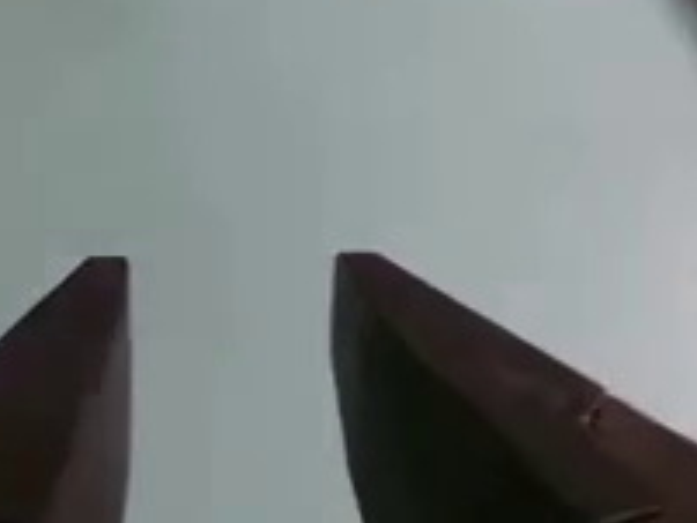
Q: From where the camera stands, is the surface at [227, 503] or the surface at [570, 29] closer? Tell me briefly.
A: Should be the surface at [227, 503].
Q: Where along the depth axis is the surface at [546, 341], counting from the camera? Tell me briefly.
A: Approximately 16.6 inches.
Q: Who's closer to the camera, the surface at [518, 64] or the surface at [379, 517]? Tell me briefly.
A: It's the surface at [379, 517].
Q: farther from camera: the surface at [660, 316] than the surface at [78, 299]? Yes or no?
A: yes
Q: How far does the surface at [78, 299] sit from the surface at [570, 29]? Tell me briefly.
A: ~20.0 inches
